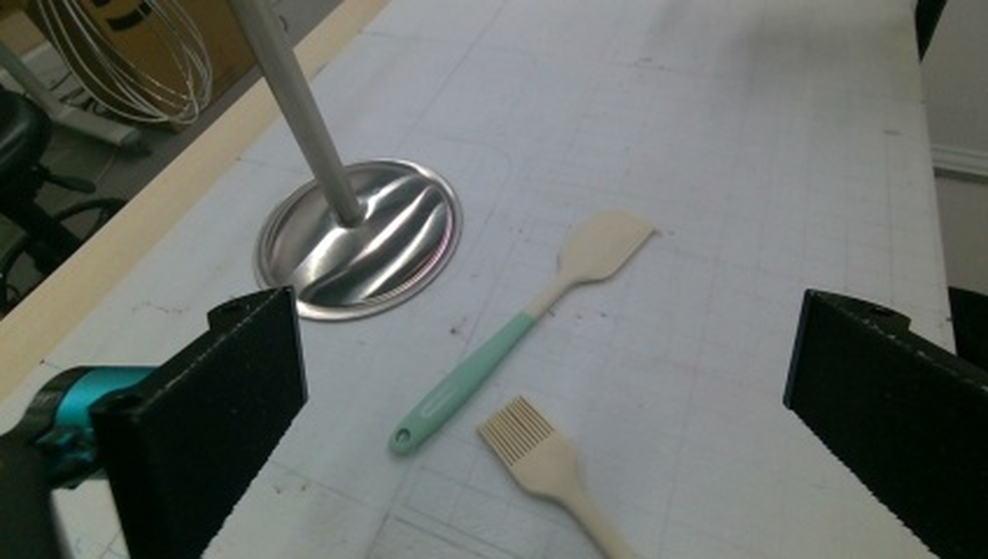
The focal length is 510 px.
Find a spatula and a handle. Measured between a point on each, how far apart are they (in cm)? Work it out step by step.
Spatula: at (604, 238), depth ≈ 33.0 cm
Handle: at (457, 387), depth ≈ 27.4 cm
Gap across the image ≈ 12.5 cm
Depth gap = 33.0 − 27.4 = 5.6 cm
Straight-line distance = √(gap across the image² + depth gap²) = √(12.5² + 5.6²) = 13.7 cm
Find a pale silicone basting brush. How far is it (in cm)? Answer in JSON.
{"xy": [532, 448], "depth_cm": 25.2}
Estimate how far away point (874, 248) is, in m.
0.306
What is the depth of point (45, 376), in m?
0.312
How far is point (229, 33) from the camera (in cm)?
161.3
